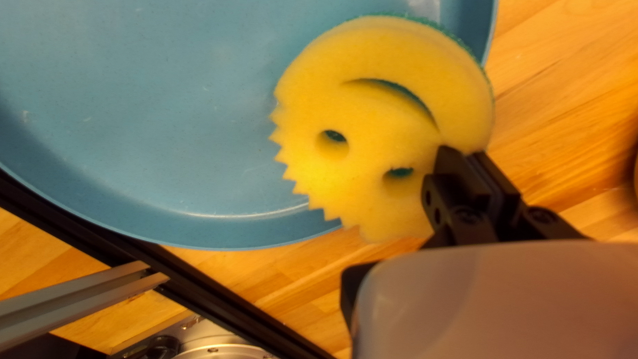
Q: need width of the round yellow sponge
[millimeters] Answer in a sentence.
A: For the round yellow sponge, the width is 71 mm.
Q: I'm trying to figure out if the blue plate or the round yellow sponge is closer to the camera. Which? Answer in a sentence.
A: Between the blue plate and the round yellow sponge, the one that comes first in depth is the round yellow sponge.
